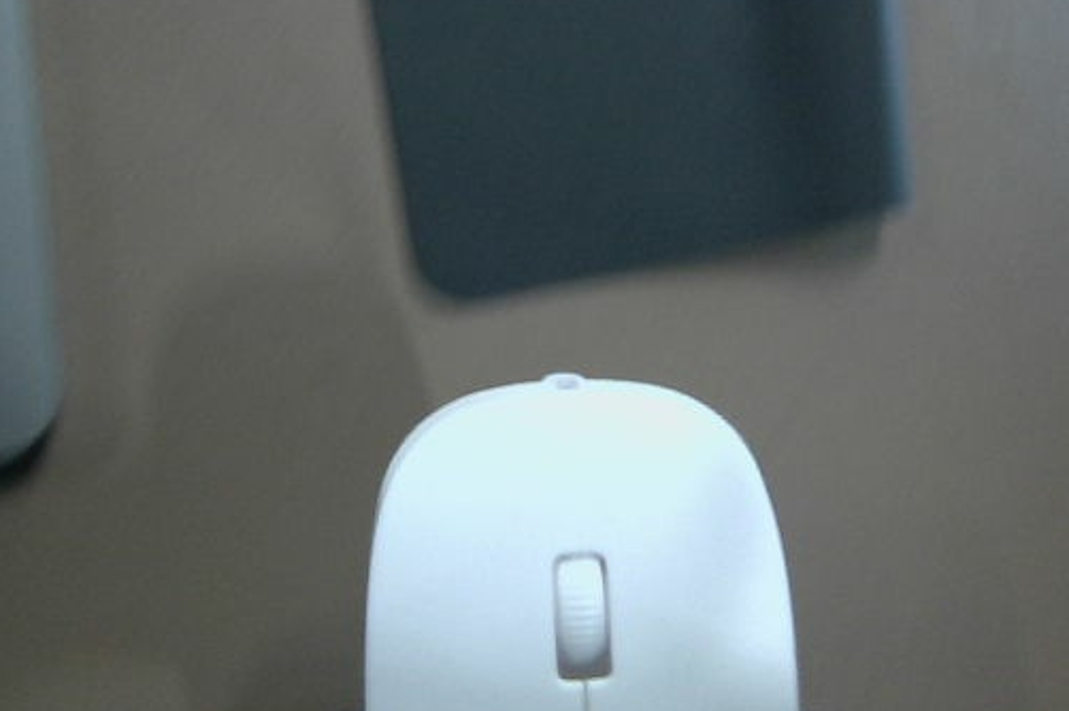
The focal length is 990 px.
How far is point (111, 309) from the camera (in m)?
0.200
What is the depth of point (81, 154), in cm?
20.4
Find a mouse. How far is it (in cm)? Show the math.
Position in the image: (571, 569)
Edges: (371, 554), (784, 554)
Size in the image = 784 − 371 = 413 px
Real size ≈ 5.4 cm
Distance = focal length × real size ÷ size in the image = 990 × 5.4 ÷ 413 = 12.9 cm
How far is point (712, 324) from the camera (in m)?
0.235
